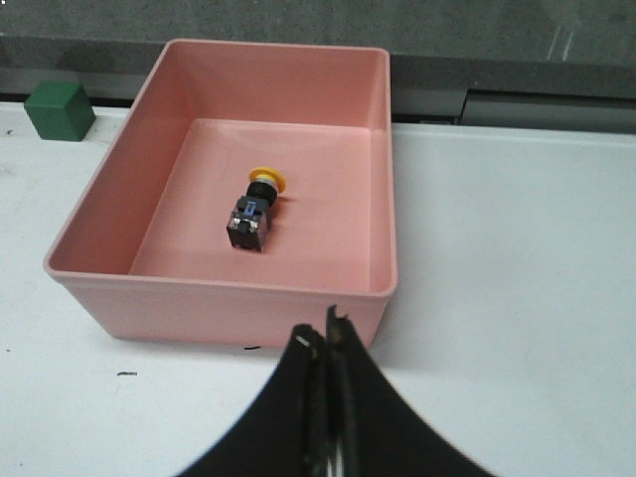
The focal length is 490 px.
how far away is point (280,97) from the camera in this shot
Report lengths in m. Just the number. 0.565
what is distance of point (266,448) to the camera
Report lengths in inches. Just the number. 2.6
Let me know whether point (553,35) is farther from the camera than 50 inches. nope
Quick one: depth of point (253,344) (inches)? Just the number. 15.5
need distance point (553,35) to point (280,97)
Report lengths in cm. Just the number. 31.9
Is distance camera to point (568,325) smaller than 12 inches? nope
